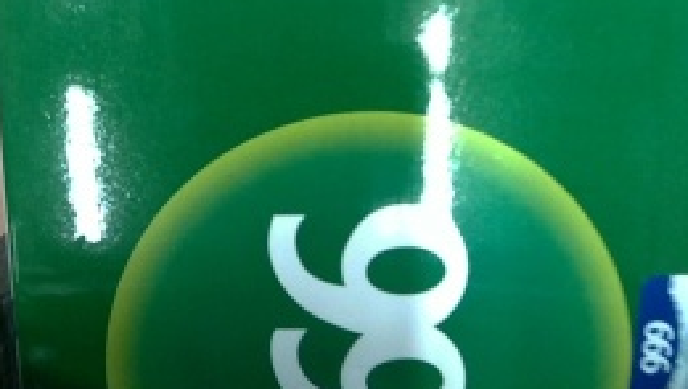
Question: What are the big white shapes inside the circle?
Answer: Large printed digits, turned sideways

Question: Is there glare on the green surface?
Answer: Yes, bright white streaks

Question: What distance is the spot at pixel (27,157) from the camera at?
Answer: 59 mm

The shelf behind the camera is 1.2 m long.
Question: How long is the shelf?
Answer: 1.2 m

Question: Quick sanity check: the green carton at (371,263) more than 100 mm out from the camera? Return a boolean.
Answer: False

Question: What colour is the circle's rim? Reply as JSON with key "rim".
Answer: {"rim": "yellow-green"}

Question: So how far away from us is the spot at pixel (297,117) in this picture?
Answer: 60 mm

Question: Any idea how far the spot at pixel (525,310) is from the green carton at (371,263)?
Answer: 18 mm

